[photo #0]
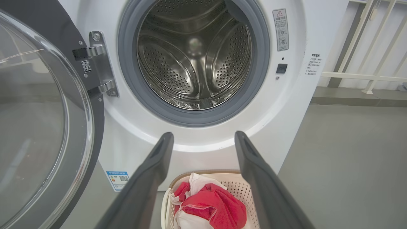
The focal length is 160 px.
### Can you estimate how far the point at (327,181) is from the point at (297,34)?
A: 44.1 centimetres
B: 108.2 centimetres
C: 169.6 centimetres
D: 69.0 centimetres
D

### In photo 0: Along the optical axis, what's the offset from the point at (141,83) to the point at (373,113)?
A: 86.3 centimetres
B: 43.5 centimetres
A

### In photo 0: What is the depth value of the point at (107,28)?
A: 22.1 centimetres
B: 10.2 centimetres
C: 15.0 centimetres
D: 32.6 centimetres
D

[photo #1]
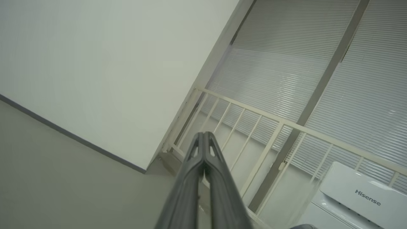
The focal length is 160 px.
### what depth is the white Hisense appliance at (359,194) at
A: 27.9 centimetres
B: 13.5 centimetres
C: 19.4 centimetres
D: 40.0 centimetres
D

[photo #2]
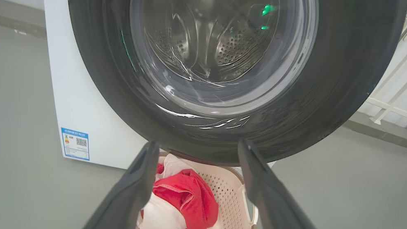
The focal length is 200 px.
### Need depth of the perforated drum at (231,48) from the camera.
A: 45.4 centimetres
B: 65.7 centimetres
A

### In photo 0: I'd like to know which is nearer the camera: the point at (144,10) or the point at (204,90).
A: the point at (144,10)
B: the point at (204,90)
A

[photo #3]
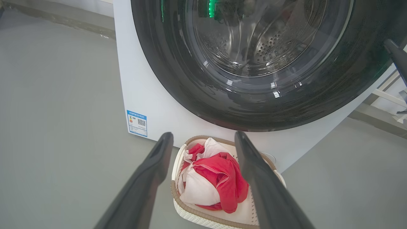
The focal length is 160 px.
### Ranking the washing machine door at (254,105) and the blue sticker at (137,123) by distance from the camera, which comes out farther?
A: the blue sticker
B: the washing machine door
A

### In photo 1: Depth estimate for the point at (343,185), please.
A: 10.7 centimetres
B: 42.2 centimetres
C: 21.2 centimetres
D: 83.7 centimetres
B

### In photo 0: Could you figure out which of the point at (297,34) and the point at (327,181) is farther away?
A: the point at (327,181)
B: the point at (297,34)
A

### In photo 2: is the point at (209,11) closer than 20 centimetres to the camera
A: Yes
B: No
B

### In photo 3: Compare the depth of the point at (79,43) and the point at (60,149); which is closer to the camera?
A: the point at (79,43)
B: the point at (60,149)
B

